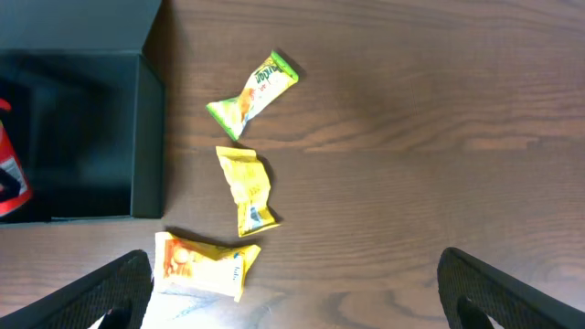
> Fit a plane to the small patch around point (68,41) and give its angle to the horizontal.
25 degrees
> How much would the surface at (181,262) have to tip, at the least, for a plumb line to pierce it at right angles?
16 degrees
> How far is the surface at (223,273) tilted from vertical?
72 degrees
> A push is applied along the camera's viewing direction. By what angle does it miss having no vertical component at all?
78 degrees
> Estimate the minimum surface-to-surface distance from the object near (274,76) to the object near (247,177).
0.012 m
